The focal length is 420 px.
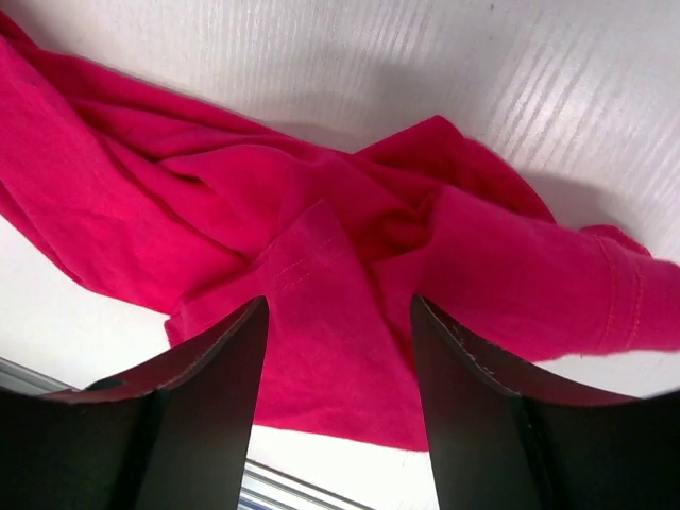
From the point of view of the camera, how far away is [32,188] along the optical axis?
0.218 m

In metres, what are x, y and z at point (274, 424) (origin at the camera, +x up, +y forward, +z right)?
(-0.084, 0.213, -0.034)

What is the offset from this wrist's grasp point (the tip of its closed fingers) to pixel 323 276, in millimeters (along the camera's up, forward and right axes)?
(11, 19, -6)

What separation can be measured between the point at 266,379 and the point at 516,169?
0.155 m

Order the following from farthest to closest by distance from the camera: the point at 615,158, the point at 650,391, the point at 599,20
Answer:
the point at 650,391 → the point at 615,158 → the point at 599,20

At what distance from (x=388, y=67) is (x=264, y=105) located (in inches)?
2.51

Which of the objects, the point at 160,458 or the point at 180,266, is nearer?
the point at 160,458

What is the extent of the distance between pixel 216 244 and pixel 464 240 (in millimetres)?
135

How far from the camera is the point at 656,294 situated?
140mm

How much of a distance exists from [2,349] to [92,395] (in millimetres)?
407

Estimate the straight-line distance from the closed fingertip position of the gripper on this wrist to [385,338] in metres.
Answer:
0.026

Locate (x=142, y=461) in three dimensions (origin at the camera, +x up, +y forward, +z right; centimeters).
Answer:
(-3.0, 6.1, -2.9)

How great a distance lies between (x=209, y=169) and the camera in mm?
187

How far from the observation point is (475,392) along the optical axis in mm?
78

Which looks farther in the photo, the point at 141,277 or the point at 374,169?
the point at 141,277

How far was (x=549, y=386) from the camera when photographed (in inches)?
2.80

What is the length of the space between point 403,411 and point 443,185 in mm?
99

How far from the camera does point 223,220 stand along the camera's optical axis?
0.685 feet

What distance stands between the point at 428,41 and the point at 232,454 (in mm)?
172

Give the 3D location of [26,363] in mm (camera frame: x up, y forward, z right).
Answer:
(-92, 366, -281)

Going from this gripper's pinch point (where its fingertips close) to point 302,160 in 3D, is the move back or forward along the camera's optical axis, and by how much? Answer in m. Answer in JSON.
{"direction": "forward", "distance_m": 0.021}

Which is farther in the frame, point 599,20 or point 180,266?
point 180,266

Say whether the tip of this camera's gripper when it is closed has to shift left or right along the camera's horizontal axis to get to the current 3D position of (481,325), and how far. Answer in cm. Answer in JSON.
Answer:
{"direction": "right", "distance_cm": 5.3}

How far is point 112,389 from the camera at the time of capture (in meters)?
0.069

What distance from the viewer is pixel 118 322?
1.013 feet

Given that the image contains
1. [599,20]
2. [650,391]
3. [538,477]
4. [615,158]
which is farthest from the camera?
[650,391]

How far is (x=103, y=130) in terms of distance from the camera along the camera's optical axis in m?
0.203
